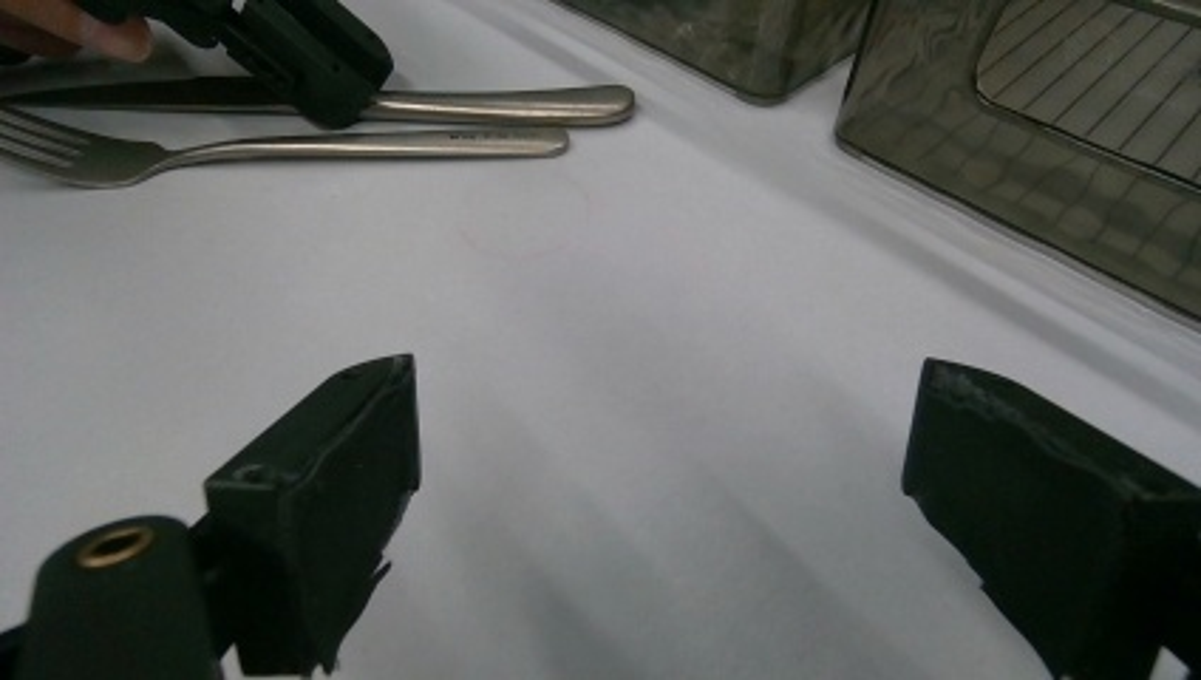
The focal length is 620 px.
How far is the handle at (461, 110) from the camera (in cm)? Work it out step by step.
Real size ≈ 9.1 cm
Edge pixels: (363, 115), (632, 104)
Size in the image = √((632 - 363)² + (115 - 104)²) = 269 px
Depth = focal length × real size / size in the image = 620 × 9.1 / 269 = 21.0 cm
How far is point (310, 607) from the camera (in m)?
0.061
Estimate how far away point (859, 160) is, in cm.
19.2
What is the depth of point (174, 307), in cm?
16.3
